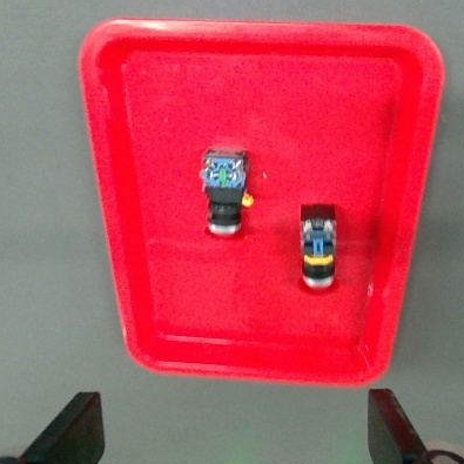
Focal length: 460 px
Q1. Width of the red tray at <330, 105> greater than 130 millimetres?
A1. yes

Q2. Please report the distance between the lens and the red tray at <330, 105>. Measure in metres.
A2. approximately 0.360 metres

